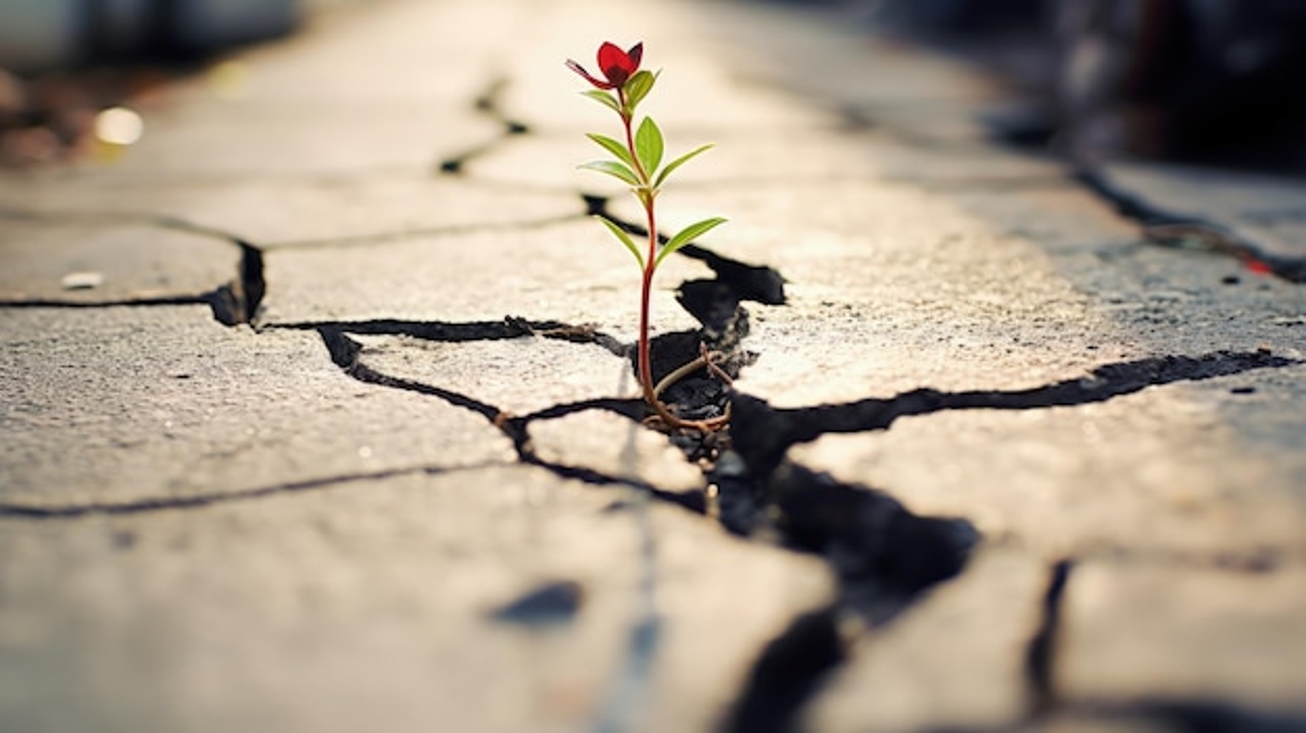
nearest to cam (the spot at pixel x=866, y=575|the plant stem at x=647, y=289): the spot at pixel x=866, y=575
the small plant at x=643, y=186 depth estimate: 56.5 cm
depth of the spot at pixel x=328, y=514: 50.0 cm
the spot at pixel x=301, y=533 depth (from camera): 49.1 cm
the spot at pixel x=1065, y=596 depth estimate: 45.5 cm
